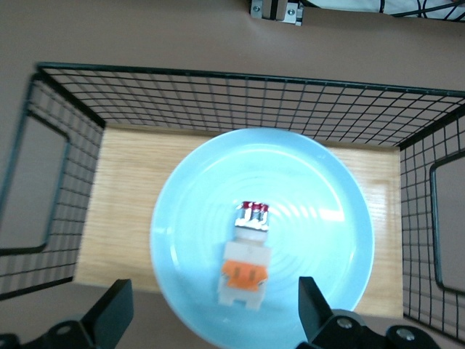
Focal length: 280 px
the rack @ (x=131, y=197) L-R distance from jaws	Left 8.6 centimetres.
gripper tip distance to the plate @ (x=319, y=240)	11.8 centimetres.
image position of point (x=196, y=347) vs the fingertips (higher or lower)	Lower.
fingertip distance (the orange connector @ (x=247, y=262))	5.6 centimetres.
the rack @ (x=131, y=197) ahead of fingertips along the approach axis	10.1 centimetres.
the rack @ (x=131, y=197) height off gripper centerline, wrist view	Up 3.5 centimetres.
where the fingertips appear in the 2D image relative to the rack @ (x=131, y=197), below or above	Below.
